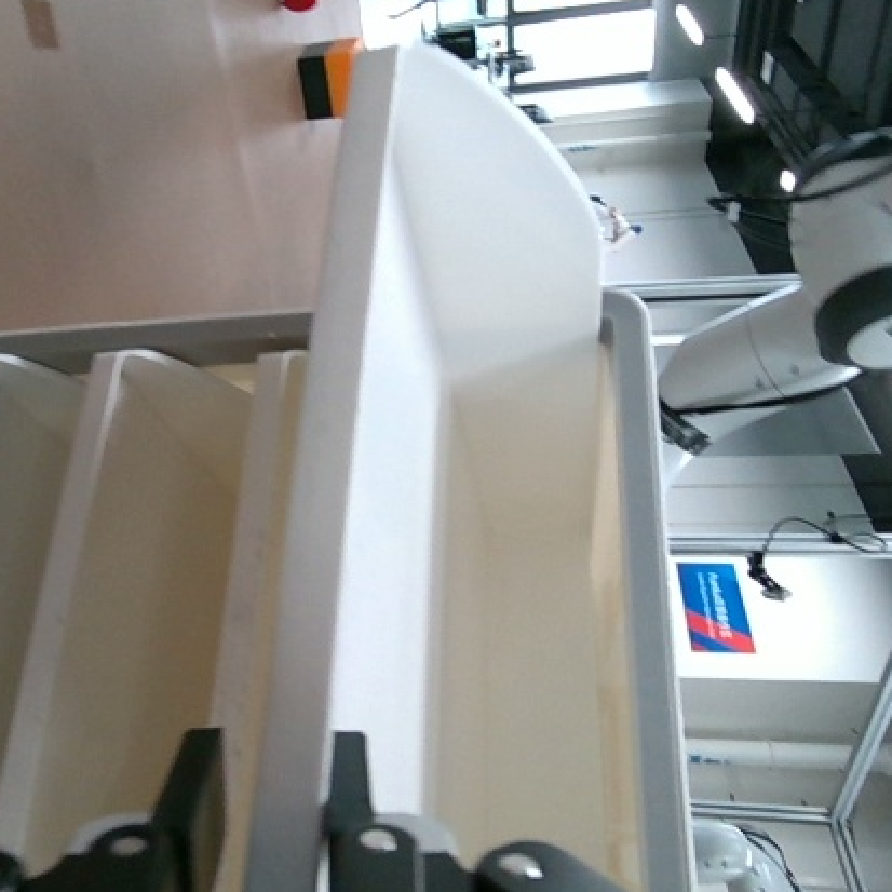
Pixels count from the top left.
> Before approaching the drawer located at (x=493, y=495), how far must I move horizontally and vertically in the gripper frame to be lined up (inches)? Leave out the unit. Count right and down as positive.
(3.2, -1.2)
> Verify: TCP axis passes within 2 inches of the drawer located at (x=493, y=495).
nope
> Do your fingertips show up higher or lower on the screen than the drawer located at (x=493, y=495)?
lower
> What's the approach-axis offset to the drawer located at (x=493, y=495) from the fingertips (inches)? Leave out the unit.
7.9
